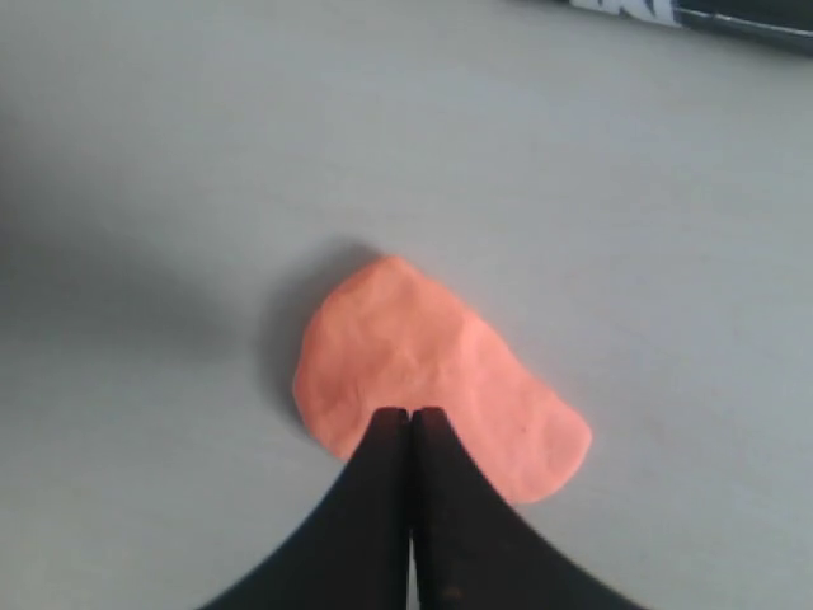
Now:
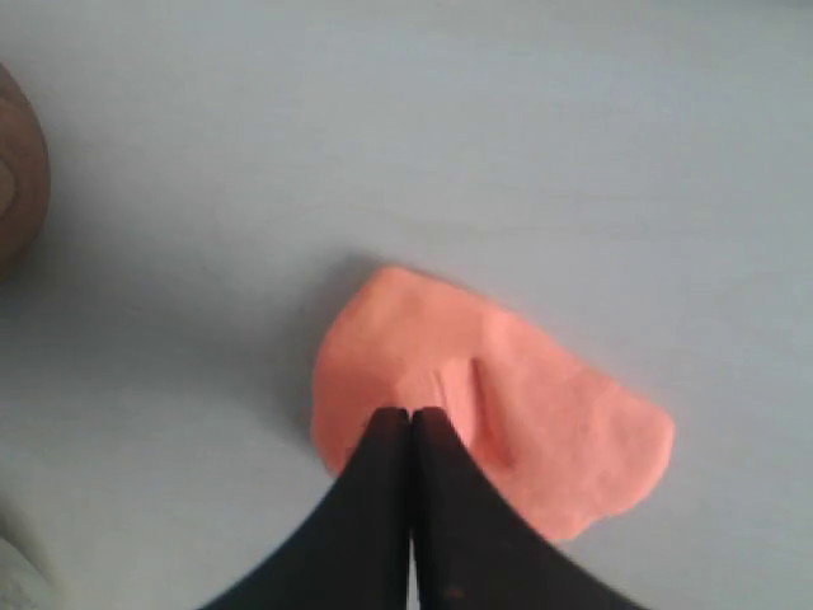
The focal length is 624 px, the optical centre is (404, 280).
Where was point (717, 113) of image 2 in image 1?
[566, 121]
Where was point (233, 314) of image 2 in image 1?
[134, 286]
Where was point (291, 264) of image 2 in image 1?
[192, 240]
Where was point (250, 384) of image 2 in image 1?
[150, 353]
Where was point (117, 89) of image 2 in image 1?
[23, 66]
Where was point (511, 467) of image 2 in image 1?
hidden
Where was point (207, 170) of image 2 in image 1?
[112, 148]
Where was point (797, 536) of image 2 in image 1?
[625, 480]
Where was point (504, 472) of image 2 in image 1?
hidden
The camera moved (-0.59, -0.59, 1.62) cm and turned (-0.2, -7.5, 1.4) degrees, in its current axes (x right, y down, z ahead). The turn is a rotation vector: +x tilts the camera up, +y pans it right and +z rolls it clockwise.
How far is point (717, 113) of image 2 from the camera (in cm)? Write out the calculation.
Match in image 1: (566, 121)
Lens distortion: small
Corrected for the turn = (566, 121) rotated by (0.2, 7.5, -1.4) degrees = (653, 107)
Parallax in x = 653 - 717 = -64 px
Pixels from centre = 653 - 404 = 249 px
Depth = (focal length * move right - pixels from centre * move ahead) / parallax = (624 * (-0.59) - 249 * 1.62) / (-64) = (-368.16 - 403.38) / (-64) = -771.54 / (-64) = 12.1 cm
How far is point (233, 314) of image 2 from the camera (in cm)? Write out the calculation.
Match in image 1: (134, 286)
Lens distortion: small
Corrected for the turn = (134, 286) rotated by (0.2, 7.5, -1.4) degrees = (226, 289)
Parallax in y = 289 - 314 = -25 px
Pixels from centre = 289 - 280 = 9 px
Depth = (focal length * move down - pixels from centre * move ahead) / parallax = (624 * (-0.59) - 9 * 1.62) / (-25) = (-368.16 - 14.58) / (-25) = -382.74 / (-25) = 15.3 cm
